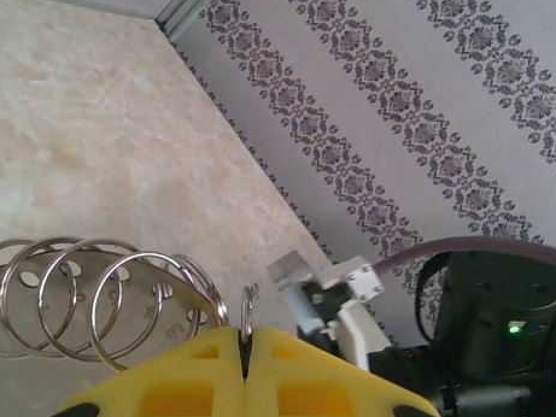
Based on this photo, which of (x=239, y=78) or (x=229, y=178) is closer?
(x=229, y=178)

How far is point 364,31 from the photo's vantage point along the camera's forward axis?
704 millimetres

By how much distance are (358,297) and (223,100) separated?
1.979 ft

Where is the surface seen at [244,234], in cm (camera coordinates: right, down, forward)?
(-4.1, 3.0, 56.7)

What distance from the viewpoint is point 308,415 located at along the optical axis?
0.075m

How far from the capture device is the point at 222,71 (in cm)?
80.0

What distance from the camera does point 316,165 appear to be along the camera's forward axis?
0.774m

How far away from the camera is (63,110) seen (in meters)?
0.446

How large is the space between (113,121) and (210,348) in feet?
1.520

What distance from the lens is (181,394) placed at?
0.073 meters

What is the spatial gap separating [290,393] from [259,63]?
0.750 meters

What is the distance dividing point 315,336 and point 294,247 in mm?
373

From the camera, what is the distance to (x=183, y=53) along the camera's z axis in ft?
2.687

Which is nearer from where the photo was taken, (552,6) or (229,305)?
(229,305)

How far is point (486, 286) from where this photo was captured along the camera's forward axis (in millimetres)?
261

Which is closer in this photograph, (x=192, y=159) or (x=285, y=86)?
(x=192, y=159)

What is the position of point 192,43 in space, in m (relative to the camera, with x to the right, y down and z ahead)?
(-0.150, -0.289, 0.808)

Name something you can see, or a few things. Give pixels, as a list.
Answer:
- small rings (81, 286)
